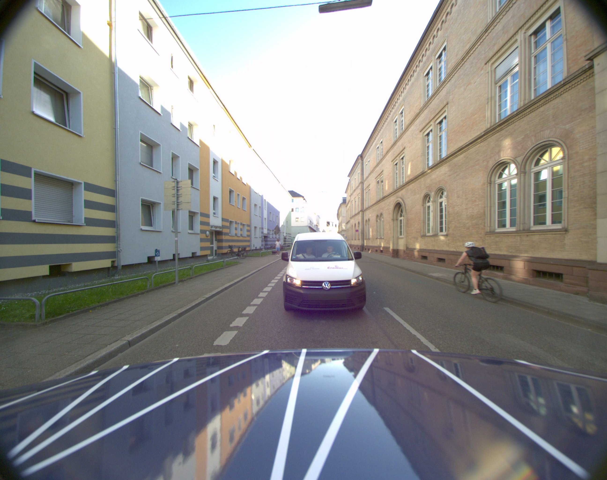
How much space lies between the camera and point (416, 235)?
49.0 ft

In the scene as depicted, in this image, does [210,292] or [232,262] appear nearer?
[210,292]

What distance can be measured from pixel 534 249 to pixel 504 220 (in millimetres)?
1991

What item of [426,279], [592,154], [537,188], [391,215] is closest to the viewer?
[592,154]

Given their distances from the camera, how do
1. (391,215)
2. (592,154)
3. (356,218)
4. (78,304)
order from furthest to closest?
(356,218) > (391,215) > (592,154) > (78,304)

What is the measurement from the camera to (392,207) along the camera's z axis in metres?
19.7

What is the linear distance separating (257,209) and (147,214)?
17.0m

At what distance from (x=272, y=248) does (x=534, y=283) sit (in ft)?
90.8

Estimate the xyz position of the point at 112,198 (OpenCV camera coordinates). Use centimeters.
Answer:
(-695, -158, 770)

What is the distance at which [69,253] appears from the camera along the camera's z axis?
6.30 m

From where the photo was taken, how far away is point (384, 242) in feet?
71.9

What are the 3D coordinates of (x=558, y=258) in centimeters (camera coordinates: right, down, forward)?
(735, 47, 619)

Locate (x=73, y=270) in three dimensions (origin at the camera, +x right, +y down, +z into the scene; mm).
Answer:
(-6955, 847, 6406)

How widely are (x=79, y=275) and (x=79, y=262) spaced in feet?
1.31

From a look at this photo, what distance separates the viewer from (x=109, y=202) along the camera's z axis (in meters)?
7.61

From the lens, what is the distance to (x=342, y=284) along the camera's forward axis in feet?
13.4

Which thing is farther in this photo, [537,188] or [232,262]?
[232,262]

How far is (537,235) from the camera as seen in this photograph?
670 centimetres

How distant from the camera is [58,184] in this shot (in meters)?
6.25

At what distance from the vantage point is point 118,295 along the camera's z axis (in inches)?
226

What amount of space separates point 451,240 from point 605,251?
6184 millimetres

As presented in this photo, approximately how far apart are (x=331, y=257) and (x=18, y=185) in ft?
26.0

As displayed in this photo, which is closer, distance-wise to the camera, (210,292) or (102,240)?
(210,292)
